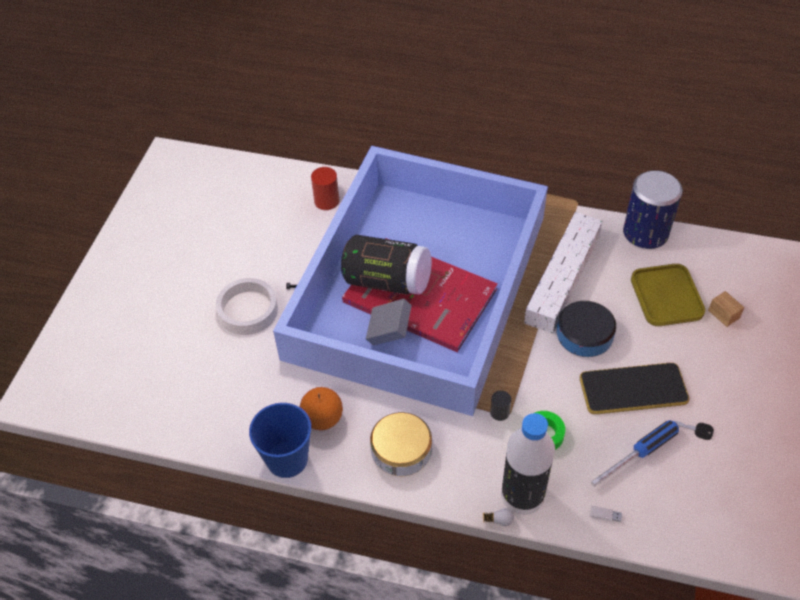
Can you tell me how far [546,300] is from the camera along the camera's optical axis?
1.439 meters

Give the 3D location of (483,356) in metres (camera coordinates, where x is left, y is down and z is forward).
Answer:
(-0.116, 0.078, 1.335)

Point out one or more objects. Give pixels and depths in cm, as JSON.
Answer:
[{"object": "jar", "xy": [386, 264], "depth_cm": 143.1}, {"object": "phone", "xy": [633, 388], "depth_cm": 137.6}]

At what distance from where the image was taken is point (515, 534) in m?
1.254

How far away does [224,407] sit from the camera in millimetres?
1382

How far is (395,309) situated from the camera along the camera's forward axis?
1.409 metres

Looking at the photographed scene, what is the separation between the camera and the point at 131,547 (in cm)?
109.7

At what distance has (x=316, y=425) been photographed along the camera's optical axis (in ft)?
4.341

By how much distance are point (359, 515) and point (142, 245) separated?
931 mm

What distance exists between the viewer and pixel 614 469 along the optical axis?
1291 millimetres

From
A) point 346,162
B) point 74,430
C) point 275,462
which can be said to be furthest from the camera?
point 346,162

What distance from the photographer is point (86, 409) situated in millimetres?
1386

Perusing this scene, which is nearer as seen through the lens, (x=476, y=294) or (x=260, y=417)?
(x=260, y=417)

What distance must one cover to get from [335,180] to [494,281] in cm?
31.1

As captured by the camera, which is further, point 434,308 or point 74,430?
point 434,308

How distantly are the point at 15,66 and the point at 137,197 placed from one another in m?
1.919

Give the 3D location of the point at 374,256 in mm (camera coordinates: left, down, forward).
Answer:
(38, -65, 1439)

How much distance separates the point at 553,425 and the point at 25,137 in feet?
7.540
